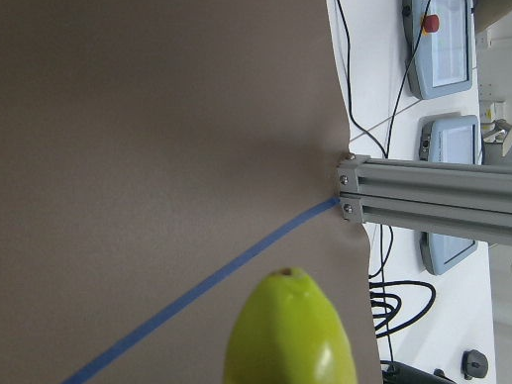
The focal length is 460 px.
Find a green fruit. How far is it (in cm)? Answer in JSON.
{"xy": [288, 352], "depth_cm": 13.8}
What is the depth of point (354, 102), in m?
0.692
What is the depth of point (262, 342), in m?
0.144
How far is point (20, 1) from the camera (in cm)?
25.5
